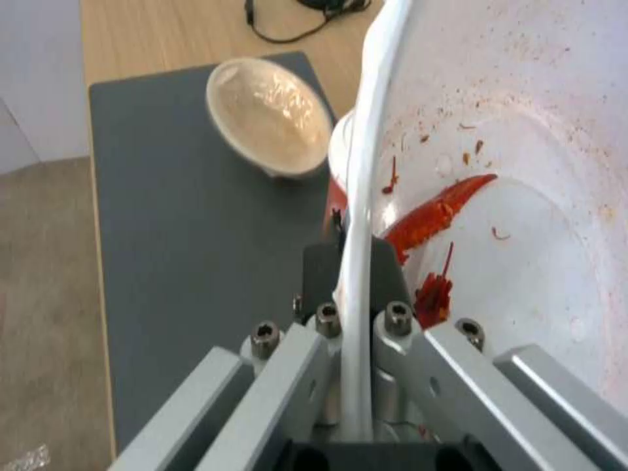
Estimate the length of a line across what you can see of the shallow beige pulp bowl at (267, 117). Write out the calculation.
True span ~ 15.1 cm
Edges: (240, 154), (297, 77)
Span in the image = sqrt((297 - 240)**2 + (154 - 77)**2) = 96 px
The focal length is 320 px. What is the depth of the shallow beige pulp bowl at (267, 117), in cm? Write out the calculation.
Distance = focal length * true span / span in the image = 320 * 15.1 / 96 = 50.3 cm
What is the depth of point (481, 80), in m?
0.156
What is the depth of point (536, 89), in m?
0.158
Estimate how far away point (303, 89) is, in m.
0.508
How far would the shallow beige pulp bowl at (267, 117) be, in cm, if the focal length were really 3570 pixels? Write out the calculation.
Distance = focal length * true span / span in the image = 3570 * 15.1 / 96 = 561.5 cm
